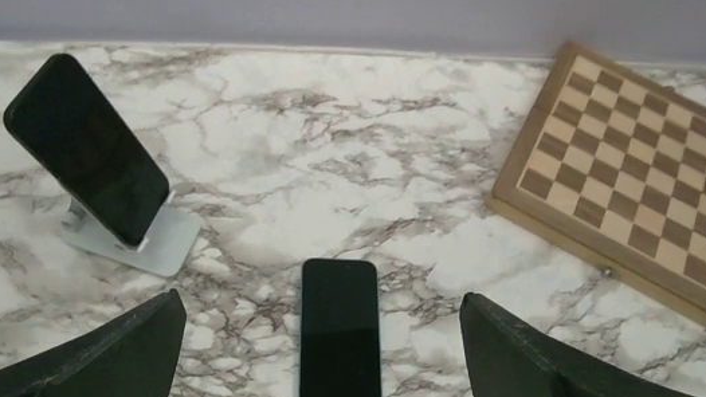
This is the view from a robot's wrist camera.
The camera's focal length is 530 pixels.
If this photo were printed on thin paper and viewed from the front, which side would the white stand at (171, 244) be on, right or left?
left
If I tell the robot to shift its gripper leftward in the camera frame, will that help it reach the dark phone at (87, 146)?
yes
